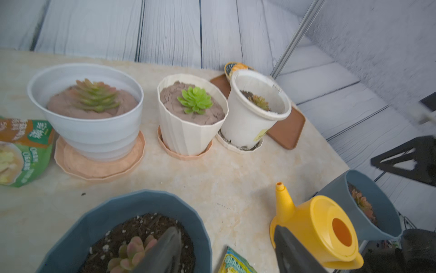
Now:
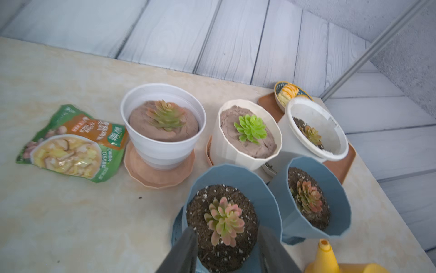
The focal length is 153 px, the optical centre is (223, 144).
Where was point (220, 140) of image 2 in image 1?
[164, 116]
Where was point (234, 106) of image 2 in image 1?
[177, 82]
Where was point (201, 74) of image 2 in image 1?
[145, 62]
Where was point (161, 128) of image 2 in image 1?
[91, 110]
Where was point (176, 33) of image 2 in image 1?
[104, 16]
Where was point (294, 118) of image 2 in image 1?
[242, 90]
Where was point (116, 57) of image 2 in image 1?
[31, 49]
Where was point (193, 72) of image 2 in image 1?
[135, 61]
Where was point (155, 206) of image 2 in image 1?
[103, 199]
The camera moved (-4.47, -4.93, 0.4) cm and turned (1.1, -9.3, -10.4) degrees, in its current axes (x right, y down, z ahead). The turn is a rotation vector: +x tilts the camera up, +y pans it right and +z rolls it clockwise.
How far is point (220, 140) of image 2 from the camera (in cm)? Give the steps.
Same point in image 1: (164, 116)
Lens distortion: small
Without the rotation = (164, 116) rotated by (-1.1, 9.3, 10.4) degrees = (196, 113)
Parallax in y = 113 - 140 = -27 px
Pixels from centre = 113 - 144 = -31 px
Depth = (focal length · move down - pixels from centre · move ahead) / parallax = (153 · (-4.93) - (-31) · 0.4) / (-27) = (-754.29 - (-12.4)) / (-27) = -741.89 / (-27) = 27.5 cm
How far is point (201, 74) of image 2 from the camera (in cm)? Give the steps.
Same point in image 1: (145, 62)
Lens distortion: small, but non-square pixels can throw off triangulation
Estimated depth ≈ 55.1 cm
